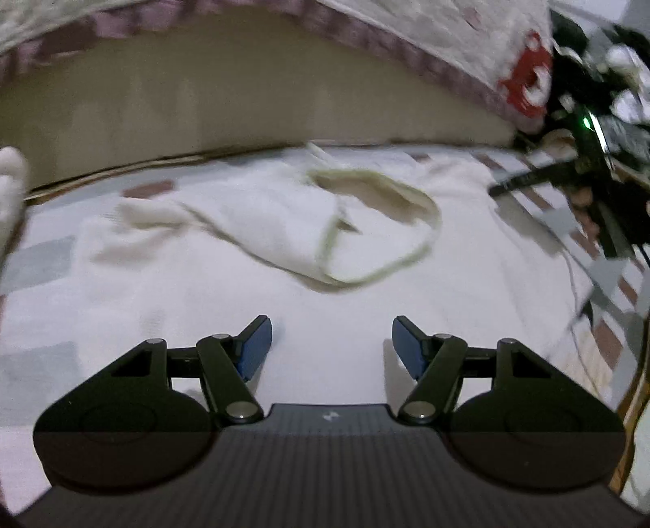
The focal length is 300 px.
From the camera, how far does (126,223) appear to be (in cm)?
23.5

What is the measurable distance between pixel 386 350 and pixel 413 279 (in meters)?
0.078

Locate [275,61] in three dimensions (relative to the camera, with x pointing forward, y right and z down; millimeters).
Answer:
(331, -64, -253)

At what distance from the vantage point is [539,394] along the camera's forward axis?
0.057 meters

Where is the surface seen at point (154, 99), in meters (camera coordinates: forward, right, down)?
(0.302, -0.214, -0.199)

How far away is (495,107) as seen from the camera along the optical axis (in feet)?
1.646

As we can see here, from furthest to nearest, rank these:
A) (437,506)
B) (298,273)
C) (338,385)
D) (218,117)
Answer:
1. (218,117)
2. (298,273)
3. (338,385)
4. (437,506)

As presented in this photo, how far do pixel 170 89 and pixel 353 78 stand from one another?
25.2 centimetres

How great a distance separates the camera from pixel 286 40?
1.031ft

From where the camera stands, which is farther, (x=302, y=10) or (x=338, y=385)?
(x=302, y=10)

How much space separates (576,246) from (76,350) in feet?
2.165

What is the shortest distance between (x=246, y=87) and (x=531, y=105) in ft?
2.049

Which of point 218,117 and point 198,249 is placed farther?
point 218,117

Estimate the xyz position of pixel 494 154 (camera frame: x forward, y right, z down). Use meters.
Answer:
(0.595, 0.391, -0.235)

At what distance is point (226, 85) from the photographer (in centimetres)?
33.1

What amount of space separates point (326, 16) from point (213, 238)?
0.304 metres

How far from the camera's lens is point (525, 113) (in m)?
0.534

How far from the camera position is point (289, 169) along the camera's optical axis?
37.3 cm

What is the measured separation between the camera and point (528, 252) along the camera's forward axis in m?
0.321

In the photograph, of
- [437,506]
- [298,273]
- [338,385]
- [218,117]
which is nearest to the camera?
[437,506]

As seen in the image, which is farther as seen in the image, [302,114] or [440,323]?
[302,114]

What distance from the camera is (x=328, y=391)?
0.171m

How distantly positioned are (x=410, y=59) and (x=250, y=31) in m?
0.237
